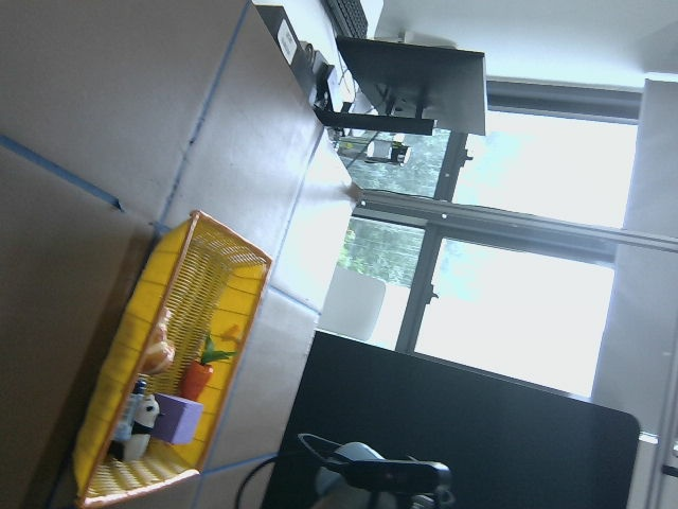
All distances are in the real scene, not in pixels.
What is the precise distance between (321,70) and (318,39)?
74 millimetres

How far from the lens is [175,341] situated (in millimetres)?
782

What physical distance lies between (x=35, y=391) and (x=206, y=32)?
52.6 cm

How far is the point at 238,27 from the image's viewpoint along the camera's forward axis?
788 millimetres

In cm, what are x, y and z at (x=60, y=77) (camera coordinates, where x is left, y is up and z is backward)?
(28.9, 18.6, -51.0)

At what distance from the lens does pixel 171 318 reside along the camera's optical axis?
0.759m

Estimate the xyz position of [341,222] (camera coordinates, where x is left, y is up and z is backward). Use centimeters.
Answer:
(-0.6, 10.5, -146.3)

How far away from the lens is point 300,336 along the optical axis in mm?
1331

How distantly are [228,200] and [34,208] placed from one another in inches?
14.63

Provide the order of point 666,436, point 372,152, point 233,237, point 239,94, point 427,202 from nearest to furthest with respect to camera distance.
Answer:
point 233,237 → point 239,94 → point 666,436 → point 427,202 → point 372,152

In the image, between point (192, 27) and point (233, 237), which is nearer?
point (192, 27)

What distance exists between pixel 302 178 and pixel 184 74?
47.2 cm

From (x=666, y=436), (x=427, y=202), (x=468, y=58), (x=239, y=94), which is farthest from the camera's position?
(x=427, y=202)

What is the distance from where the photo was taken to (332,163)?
50.90 inches

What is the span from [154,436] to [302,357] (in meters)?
0.684

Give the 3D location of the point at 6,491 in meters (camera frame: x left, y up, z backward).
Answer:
(0.371, -0.261, -0.545)

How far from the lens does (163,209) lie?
704 mm

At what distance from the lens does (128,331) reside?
64.5 cm

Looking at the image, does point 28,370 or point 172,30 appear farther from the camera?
point 172,30

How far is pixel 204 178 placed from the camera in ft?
2.569

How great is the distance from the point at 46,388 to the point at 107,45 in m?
0.401

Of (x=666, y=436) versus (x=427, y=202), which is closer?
(x=666, y=436)

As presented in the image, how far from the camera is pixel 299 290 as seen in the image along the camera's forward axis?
1.254 metres
